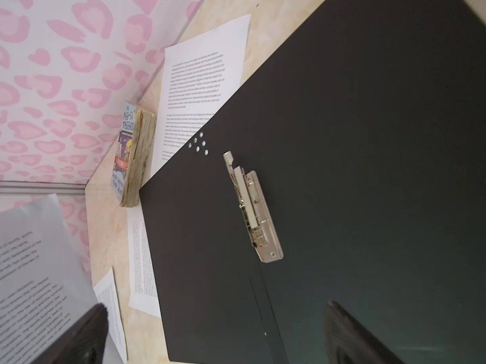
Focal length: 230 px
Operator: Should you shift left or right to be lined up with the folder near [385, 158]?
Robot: right
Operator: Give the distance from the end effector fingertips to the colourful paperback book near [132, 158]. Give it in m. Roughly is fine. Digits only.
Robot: 0.42
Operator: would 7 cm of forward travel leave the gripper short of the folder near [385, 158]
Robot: Yes
